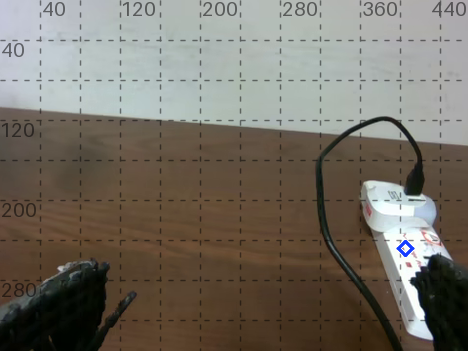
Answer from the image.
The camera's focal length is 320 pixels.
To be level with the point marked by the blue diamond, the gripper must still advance 7 inches.
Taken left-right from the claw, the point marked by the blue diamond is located 6 inches right.
